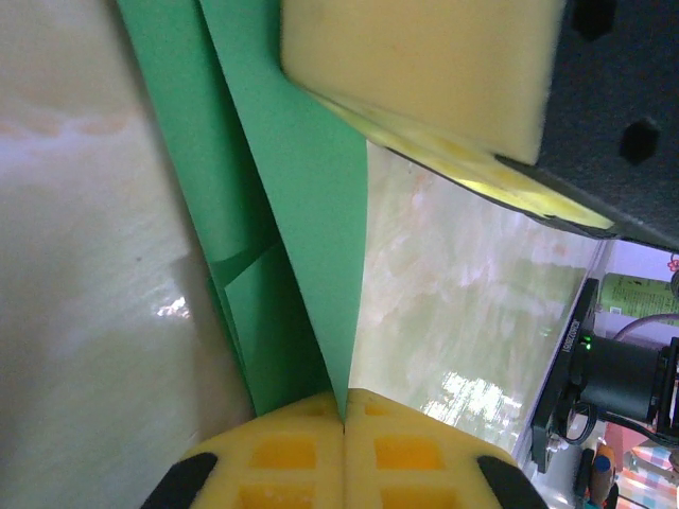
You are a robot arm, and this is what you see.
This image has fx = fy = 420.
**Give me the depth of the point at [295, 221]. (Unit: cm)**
Maybe 7.0cm.

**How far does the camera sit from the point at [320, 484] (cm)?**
Maybe 5.6cm.

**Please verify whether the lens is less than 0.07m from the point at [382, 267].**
No.

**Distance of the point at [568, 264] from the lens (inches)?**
The depth is 13.0in.

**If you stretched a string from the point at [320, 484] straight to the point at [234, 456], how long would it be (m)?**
Estimated: 0.015m.

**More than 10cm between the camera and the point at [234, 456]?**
No.

